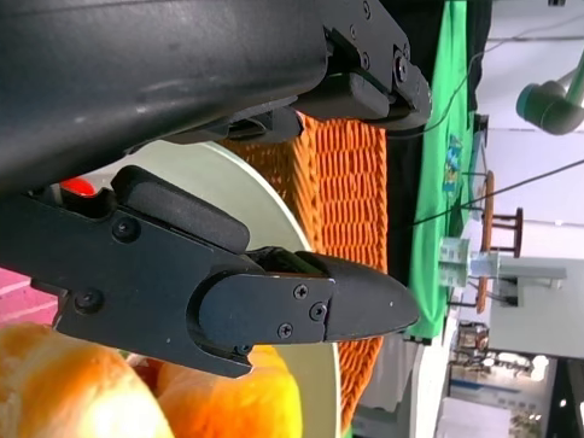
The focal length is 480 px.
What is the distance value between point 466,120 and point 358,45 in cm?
102.0

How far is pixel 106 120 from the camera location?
6.3 cm

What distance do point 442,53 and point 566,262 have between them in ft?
3.43

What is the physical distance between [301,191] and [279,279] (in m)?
0.18

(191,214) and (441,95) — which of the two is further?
(441,95)

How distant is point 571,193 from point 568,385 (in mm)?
3908

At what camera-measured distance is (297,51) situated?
0.08 metres

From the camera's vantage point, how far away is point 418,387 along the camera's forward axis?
1112 mm

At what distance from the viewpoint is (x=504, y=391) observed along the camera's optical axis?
4775 mm

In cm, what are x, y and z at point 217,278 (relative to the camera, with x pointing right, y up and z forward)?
(-1.4, -1.2, 9.5)

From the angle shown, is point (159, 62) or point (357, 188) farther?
point (357, 188)

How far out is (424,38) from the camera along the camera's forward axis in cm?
76.1

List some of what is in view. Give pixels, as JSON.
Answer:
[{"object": "bread", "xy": [222, 431]}]

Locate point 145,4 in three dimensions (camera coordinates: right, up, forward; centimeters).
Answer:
(-1.9, 2.8, 6.2)

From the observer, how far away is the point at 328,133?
42.9 centimetres

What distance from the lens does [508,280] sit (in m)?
1.46

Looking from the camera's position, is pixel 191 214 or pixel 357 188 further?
pixel 357 188

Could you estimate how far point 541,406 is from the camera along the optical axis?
464.8 centimetres
